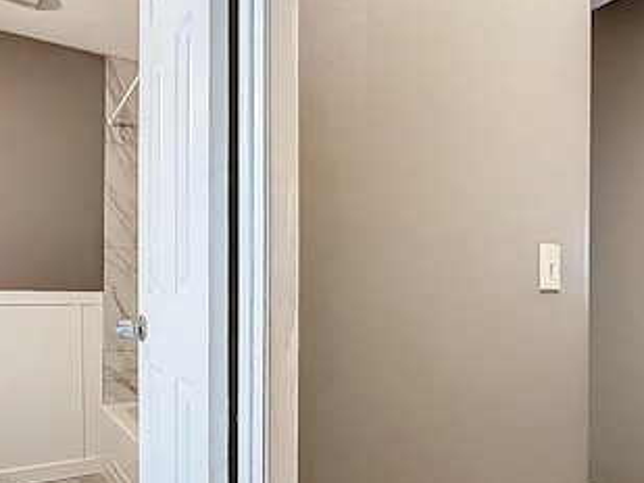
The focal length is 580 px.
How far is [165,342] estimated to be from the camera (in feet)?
4.58

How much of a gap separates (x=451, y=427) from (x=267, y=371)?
0.47m

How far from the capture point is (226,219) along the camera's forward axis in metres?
1.16

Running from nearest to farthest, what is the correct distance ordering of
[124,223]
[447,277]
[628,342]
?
[447,277]
[628,342]
[124,223]

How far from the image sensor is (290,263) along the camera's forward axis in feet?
3.49

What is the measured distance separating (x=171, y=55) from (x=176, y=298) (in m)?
0.57

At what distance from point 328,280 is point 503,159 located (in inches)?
22.3

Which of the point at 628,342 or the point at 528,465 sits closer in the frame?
the point at 528,465

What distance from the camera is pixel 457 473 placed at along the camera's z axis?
1.23 m

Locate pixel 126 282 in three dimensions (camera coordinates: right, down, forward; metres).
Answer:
(-1.11, 0.26, 3.63)

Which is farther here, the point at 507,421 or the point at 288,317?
the point at 507,421

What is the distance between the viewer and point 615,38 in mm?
2506

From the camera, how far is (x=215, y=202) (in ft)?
3.81

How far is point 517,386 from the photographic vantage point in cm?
134

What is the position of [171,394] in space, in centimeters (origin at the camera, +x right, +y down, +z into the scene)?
(-32, 35, 134)

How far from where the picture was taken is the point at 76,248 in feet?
11.6

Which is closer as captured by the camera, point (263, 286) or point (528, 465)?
point (263, 286)

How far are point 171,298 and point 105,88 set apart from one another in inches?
107

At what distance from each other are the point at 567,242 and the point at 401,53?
26.3 inches

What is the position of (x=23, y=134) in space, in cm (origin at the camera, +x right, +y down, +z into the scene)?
(-154, -55, 347)

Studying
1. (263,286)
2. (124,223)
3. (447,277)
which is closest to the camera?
(263,286)

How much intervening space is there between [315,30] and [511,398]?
36.5 inches

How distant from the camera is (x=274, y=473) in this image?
102 cm
